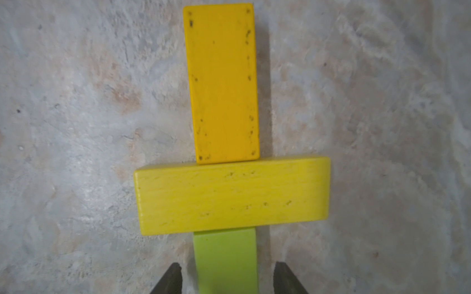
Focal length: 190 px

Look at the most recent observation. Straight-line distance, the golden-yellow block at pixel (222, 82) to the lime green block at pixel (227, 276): 8.8 cm.
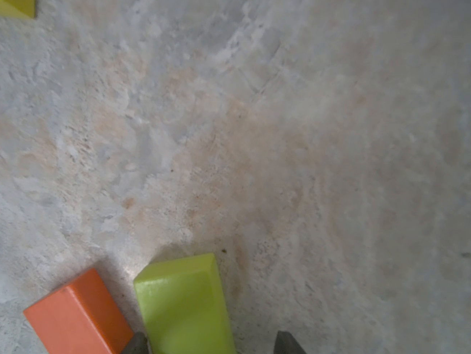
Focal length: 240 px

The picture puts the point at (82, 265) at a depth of 10.0 cm.
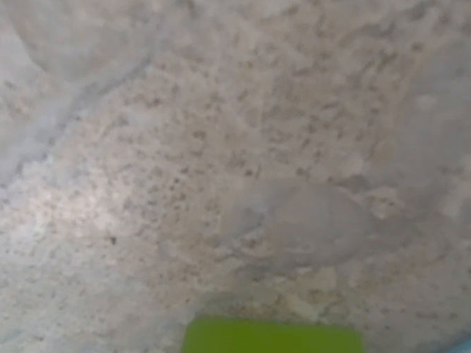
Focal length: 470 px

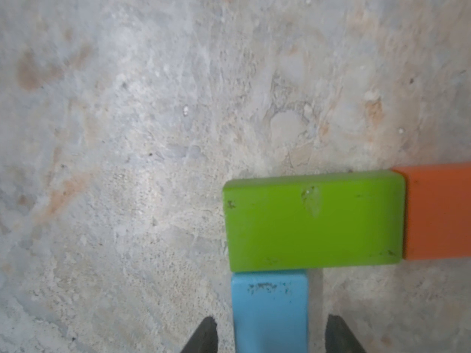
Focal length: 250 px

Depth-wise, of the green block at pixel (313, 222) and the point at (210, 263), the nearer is the green block at pixel (313, 222).
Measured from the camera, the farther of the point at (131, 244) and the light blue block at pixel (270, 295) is the point at (131, 244).
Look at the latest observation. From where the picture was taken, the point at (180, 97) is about 10.1 cm away.
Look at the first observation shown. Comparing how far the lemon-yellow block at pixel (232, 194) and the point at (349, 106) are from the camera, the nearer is the lemon-yellow block at pixel (232, 194).
